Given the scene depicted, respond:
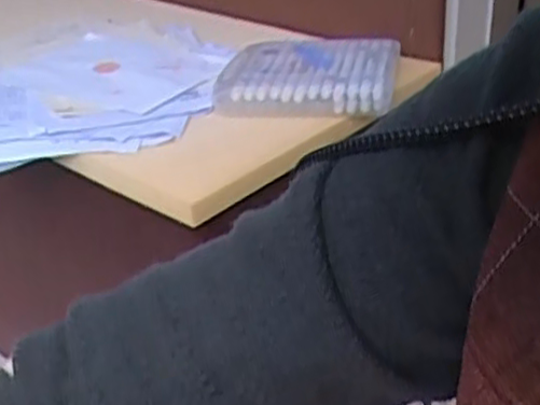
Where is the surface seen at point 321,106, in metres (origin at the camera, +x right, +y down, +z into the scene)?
(0.053, -0.099, 0.760)

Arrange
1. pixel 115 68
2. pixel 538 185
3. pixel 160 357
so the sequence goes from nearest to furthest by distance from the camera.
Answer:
1. pixel 538 185
2. pixel 160 357
3. pixel 115 68

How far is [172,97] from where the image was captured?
81.9cm

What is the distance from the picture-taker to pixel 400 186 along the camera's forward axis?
0.771 feet

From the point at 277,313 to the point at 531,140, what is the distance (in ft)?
0.34

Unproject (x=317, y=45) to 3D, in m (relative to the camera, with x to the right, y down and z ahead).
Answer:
(0.056, -0.186, 0.873)

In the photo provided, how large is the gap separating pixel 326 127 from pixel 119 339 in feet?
1.60

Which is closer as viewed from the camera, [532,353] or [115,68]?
[532,353]

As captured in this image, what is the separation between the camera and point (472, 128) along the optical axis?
21.6 centimetres

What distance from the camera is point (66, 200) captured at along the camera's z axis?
0.77 metres

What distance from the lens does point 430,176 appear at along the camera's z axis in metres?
0.23

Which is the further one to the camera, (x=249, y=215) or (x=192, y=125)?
(x=192, y=125)

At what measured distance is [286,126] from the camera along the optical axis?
72.4 cm

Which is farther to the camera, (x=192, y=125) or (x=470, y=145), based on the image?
(x=192, y=125)

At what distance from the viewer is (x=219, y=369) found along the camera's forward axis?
0.26 meters

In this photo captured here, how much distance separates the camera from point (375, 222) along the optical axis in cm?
24.0

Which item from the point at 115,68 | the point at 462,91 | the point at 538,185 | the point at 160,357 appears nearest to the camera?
the point at 538,185

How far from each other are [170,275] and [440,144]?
12.1cm

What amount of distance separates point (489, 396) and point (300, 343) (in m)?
0.07

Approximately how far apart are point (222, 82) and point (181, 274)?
21.87 inches

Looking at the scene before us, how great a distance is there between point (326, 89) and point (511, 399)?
0.57 metres

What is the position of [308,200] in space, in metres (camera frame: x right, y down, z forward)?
(0.013, -0.001, 0.255)

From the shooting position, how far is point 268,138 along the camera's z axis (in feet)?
2.31
